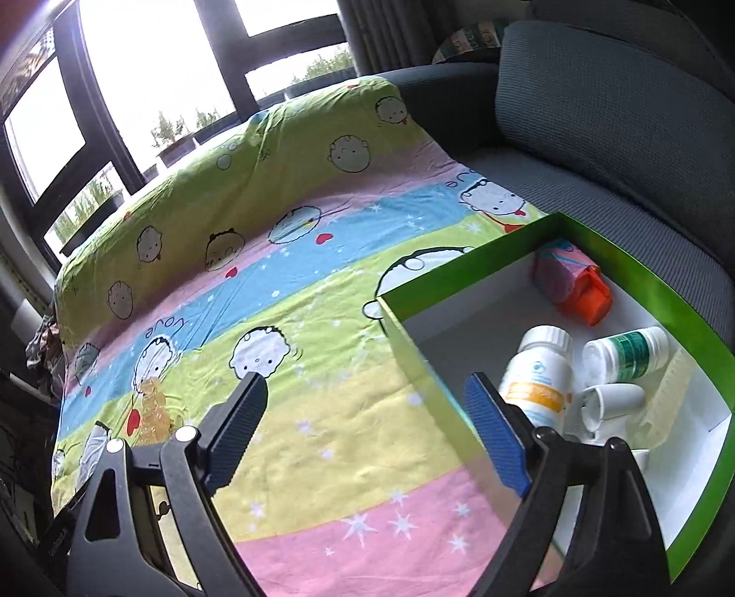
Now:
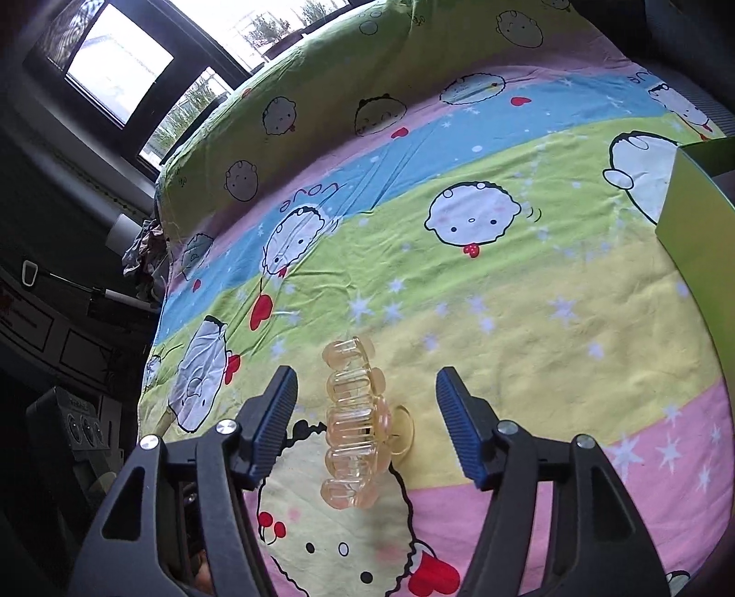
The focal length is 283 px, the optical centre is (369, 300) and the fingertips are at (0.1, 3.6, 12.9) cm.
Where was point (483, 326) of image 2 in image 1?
[255, 439]
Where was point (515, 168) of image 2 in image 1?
[295, 312]
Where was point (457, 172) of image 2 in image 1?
[257, 317]
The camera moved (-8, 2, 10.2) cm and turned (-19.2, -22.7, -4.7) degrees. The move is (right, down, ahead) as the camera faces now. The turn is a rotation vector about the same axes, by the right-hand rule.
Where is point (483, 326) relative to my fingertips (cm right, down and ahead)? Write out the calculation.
Match in image 1: (255, 439)
Lens distortion: too large to triangulate
Depth by eye ≈ 16.3 cm
Right of the camera ≈ 7.0 cm
Down from the camera ≈ 1.6 cm
From the fingertips = (right, down, depth) - fingertips = (7.0, 1.6, 16.3) - (0.1, 3.6, 12.9) = (6.9, -2.0, 3.4) cm
Would closing now pinch that exact spot? no
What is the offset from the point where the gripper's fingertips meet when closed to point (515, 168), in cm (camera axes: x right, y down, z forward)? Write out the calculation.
Match in image 1: (295, 312)
Lens distortion: too large to triangulate
Depth by eye ≈ 19.9 cm
Right of the camera ≈ 12.5 cm
Down from the camera ≈ -11.3 cm
From the fingertips = (right, down, depth) - fingertips = (12.5, -11.3, 19.9) - (0.1, 3.6, 12.9) = (12.4, -14.9, 7.0) cm
Would closing now pinch that exact spot? no
